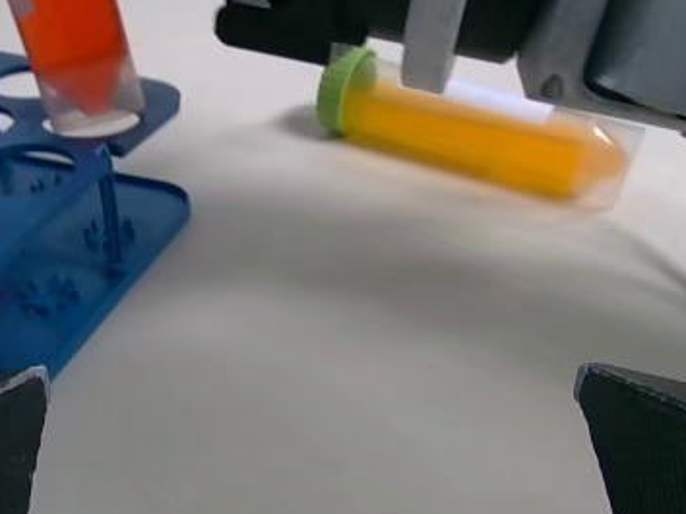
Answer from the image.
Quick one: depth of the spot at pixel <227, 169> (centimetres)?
I'd say 28 cm.

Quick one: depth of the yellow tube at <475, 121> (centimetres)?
I'd say 29 cm.

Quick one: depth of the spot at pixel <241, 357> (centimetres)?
I'd say 20 cm.

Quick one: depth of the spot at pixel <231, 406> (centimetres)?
I'd say 18 cm.

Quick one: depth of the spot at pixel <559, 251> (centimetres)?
I'd say 25 cm.

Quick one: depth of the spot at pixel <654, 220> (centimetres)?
I'd say 27 cm.

